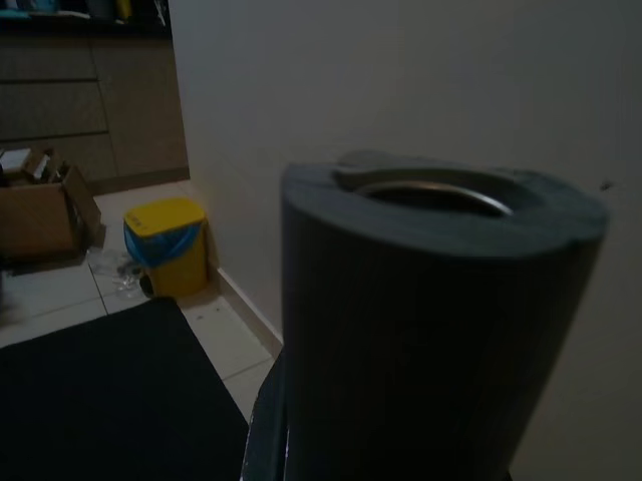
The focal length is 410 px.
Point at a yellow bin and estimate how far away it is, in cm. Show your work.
Position in the image: (164, 229)
Edges: (128, 249), (205, 246)
Apparent span = √((205 - 128)² + (249 - 246)²) = 77 px
Actual span ≈ 22.4 cm
Distance = focal length · actual span / apparent span = 410 · 22.4 / 77 = 119.3 cm
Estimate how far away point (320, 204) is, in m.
0.09
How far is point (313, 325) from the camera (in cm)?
7.7
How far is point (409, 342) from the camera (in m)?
0.07
